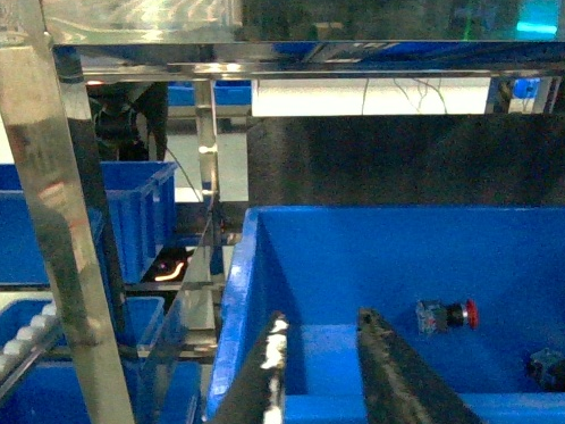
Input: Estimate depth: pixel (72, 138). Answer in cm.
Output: ~26.5 centimetres
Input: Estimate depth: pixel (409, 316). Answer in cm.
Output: ~60.7 centimetres
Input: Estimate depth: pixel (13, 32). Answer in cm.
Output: ~23.6 centimetres
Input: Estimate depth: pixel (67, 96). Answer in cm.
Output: ~25.8 centimetres
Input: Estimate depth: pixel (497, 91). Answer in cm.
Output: ~98.6 centimetres
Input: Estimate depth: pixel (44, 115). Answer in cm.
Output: ~25.4 centimetres
